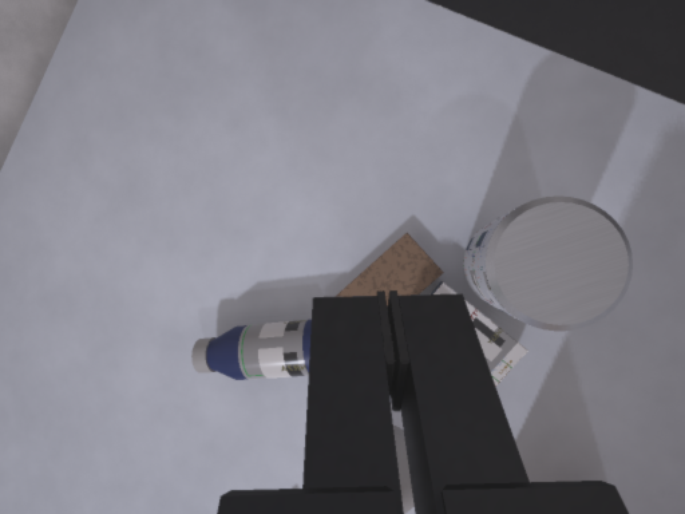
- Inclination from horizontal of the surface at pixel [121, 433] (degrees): 0
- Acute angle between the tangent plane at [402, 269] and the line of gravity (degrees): 90
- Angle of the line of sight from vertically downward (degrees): 11
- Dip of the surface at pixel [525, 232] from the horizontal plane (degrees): 0
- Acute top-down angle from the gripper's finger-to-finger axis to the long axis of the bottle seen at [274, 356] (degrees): 5
